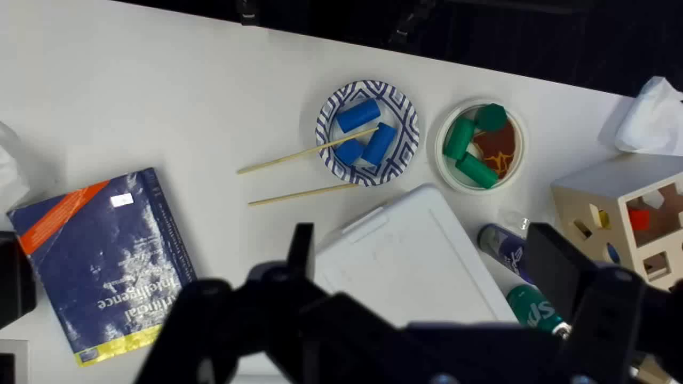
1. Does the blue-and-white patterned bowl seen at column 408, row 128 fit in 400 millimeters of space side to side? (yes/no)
yes
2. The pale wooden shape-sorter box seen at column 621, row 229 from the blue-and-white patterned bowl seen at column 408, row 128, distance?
The distance is about 30.7 centimeters.
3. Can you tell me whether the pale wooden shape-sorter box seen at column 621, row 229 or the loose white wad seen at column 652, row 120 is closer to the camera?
That would be the pale wooden shape-sorter box.
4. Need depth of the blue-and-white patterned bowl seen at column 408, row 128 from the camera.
About 58.0 centimeters from the camera.
